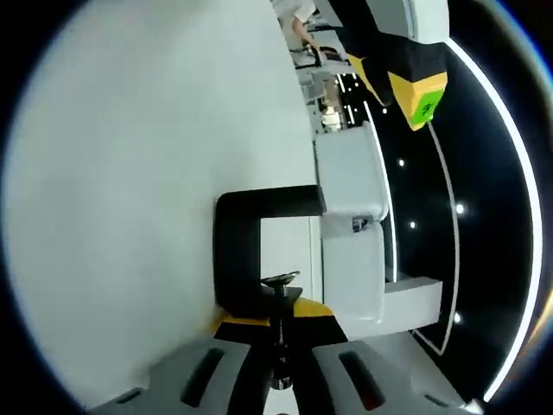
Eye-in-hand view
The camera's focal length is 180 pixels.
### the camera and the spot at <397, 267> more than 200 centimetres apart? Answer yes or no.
Yes

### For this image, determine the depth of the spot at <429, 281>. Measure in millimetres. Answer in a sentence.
Relative to the camera, the spot at <429, 281> sits at a depth of 2146 millimetres.

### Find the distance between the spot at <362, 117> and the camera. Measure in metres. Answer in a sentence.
From the lens, the spot at <362, 117> is about 4.064 metres away.

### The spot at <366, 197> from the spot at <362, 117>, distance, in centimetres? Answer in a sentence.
distance from the spot at <366, 197> to the spot at <362, 117> is roughly 448.6 centimetres

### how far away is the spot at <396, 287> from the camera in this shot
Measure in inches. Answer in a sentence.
The range from the camera to the spot at <396, 287> is 92.0 inches.

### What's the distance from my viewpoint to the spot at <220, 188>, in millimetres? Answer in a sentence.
The distance between the lens and the spot at <220, 188> is 97 millimetres.

